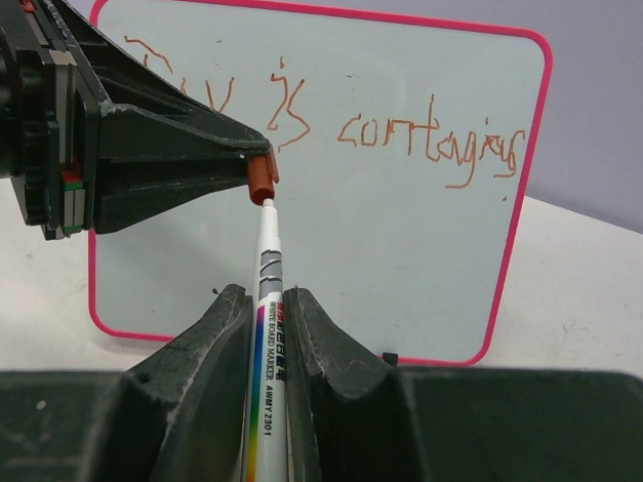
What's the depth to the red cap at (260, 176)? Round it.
Roughly 8 inches.
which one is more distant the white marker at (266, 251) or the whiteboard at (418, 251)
The whiteboard.
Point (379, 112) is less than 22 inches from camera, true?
Yes.
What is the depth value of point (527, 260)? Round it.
Roughly 23 inches.
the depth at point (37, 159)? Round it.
Roughly 6 inches.
